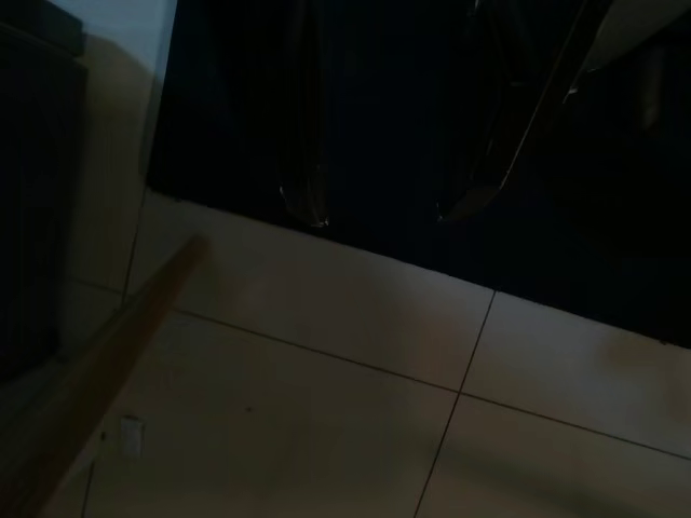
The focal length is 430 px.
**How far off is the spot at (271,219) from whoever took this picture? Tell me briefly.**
60.4 centimetres or so.

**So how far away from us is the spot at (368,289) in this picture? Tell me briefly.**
Depth: 62.0 centimetres.

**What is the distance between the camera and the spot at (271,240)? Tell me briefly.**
About 61.1 centimetres.

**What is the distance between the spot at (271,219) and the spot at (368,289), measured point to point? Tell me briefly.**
About 17.1 centimetres apart.

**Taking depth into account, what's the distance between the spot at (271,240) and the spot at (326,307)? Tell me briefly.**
~12.6 centimetres

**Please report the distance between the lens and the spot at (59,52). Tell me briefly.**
Looks like 51.6 centimetres.

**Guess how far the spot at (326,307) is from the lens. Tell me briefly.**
Maybe 63.0 centimetres.

